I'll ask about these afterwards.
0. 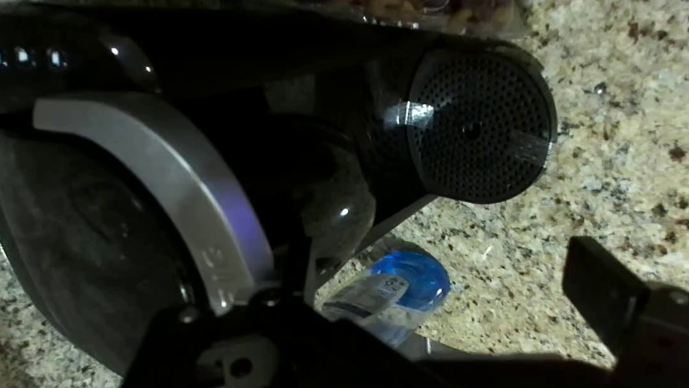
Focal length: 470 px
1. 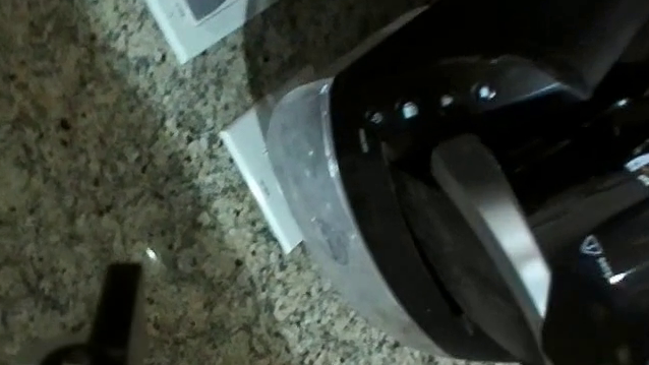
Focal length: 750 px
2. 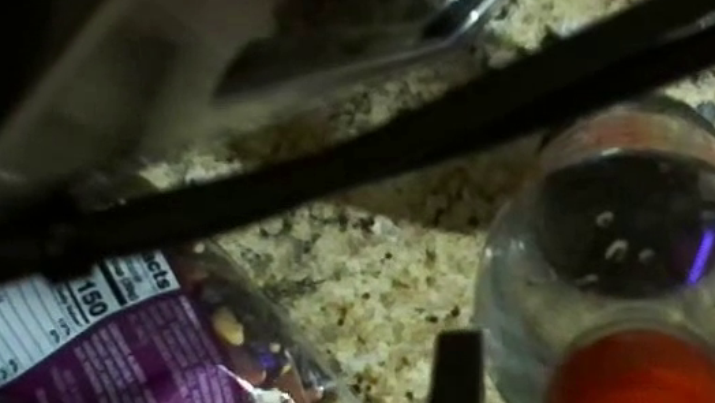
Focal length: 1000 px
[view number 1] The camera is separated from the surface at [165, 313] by 52.6 cm.
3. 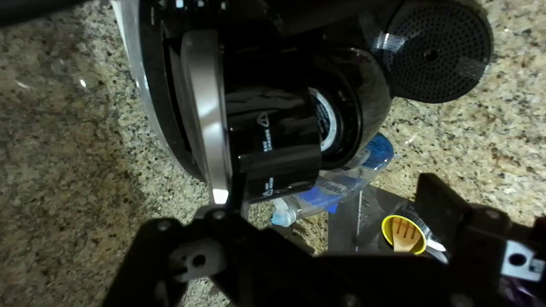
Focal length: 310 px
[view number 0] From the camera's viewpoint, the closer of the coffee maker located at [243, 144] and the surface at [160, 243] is the surface at [160, 243].
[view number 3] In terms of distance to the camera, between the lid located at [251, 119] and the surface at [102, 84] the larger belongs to the surface at [102, 84].
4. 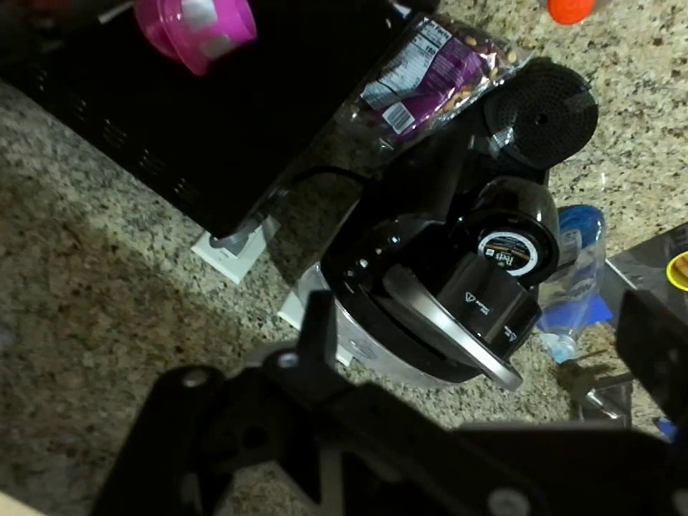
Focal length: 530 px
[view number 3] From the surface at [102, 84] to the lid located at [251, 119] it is 30.2 cm.
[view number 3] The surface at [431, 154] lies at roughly 47.1 cm from the camera.
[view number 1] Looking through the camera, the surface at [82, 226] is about 48.6 cm away.
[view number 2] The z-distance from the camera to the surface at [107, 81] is 9.2 cm.
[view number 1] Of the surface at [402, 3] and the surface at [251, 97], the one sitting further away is the surface at [402, 3].
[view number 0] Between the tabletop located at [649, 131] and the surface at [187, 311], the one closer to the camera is the surface at [187, 311].
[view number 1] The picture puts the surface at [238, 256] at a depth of 57.3 cm.
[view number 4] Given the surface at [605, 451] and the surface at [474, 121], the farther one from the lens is the surface at [474, 121].
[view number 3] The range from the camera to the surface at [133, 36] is 28.3 cm.
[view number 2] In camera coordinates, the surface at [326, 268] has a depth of 39.3 cm.
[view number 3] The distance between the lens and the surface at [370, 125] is 22.8 cm.
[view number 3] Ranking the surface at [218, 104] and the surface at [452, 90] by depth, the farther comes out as the surface at [452, 90].
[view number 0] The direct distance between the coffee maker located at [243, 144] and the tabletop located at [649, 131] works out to 28.3 cm.
